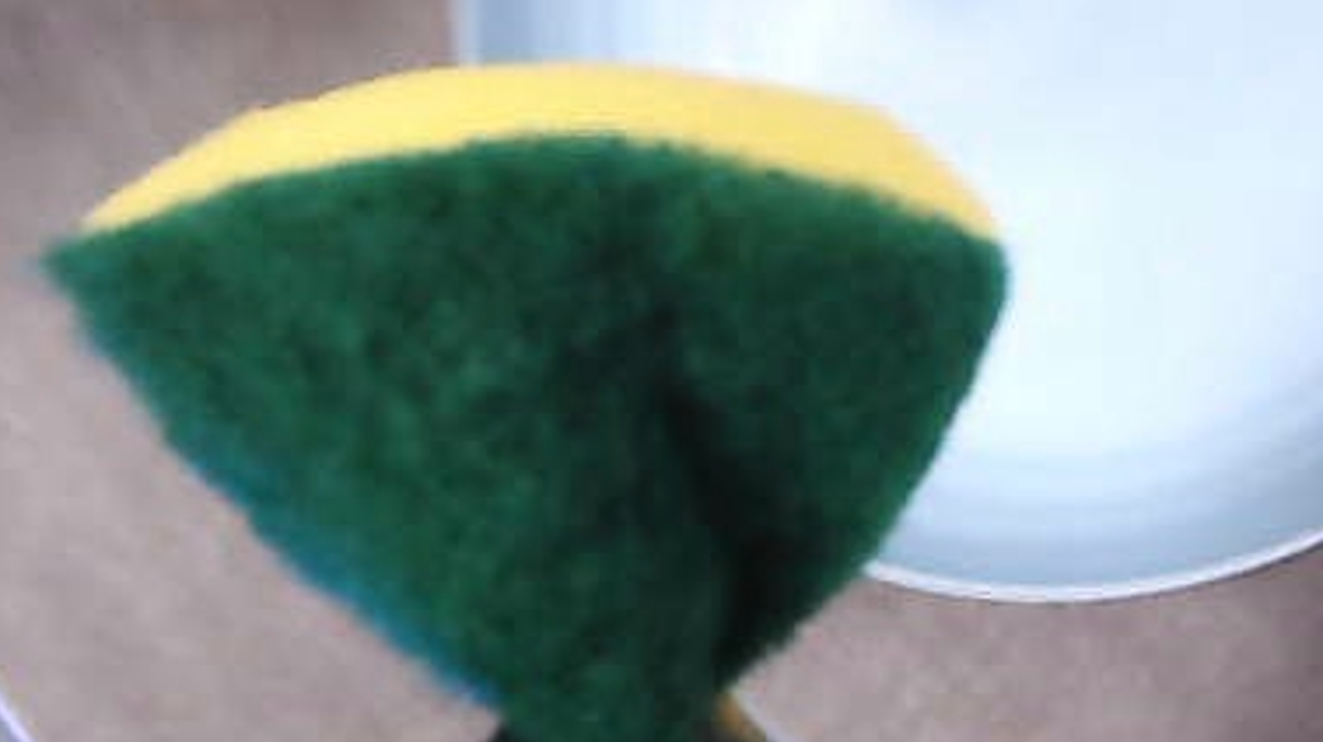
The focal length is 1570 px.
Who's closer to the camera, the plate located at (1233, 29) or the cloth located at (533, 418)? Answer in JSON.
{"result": "cloth"}
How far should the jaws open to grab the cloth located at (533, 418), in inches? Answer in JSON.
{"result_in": 1.8}
